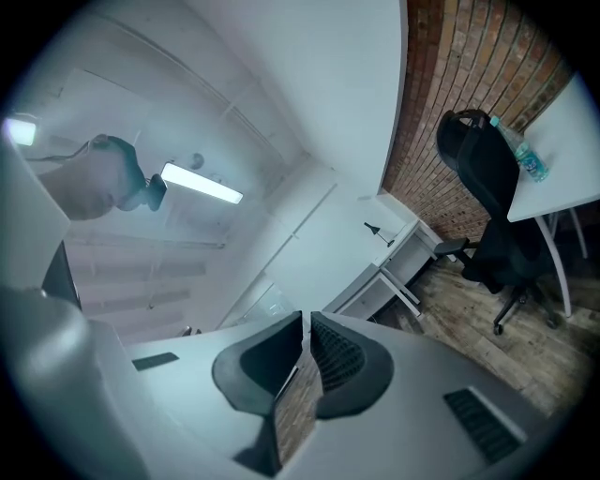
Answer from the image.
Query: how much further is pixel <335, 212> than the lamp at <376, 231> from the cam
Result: Depth-wise, pixel <335, 212> exceeds the lamp at <376, 231> by 43 cm.
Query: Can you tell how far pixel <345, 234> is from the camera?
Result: Along the camera's viewing axis, pixel <345, 234> is 214 cm out.
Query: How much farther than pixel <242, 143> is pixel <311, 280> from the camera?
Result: Pixel <311, 280> sits deeper in the scene than pixel <242, 143>, by 69 cm.
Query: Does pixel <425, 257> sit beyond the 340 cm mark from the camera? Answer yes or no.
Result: no
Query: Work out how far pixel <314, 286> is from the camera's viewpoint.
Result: The distance from the camera to pixel <314, 286> is 228 cm.
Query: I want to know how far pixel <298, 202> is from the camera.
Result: The scene depth at pixel <298, 202> is 240 cm.
